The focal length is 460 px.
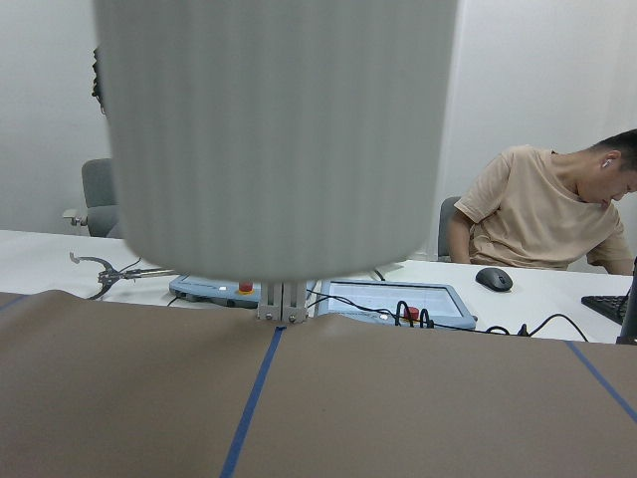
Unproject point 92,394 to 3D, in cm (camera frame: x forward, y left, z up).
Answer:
(47.0, 23.3, -16.1)

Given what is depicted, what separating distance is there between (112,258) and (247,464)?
970 millimetres

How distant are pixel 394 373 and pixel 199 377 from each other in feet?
0.733

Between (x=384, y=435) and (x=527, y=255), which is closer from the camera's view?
(x=384, y=435)

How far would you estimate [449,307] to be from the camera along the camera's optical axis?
94.0cm

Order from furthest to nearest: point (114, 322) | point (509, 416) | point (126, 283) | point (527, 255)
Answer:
point (527, 255)
point (126, 283)
point (114, 322)
point (509, 416)

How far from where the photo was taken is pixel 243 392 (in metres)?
0.488

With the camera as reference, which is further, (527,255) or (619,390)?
(527,255)

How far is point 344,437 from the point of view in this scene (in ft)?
1.405

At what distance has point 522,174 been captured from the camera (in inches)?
58.09

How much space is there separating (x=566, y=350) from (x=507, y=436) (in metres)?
0.243

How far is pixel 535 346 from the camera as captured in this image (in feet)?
2.076

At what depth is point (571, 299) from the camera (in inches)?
43.39

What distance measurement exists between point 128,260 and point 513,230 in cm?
118.6

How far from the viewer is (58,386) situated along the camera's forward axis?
48.0 cm

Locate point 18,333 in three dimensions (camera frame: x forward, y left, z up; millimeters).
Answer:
(587, 386, -122)

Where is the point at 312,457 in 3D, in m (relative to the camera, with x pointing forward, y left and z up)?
(0.400, 0.007, -0.191)

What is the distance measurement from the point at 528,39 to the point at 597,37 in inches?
13.60

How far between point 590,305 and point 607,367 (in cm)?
54.7

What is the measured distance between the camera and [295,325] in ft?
2.121

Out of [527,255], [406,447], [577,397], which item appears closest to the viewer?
[406,447]

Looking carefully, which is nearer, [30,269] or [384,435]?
[384,435]

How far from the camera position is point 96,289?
1004 mm
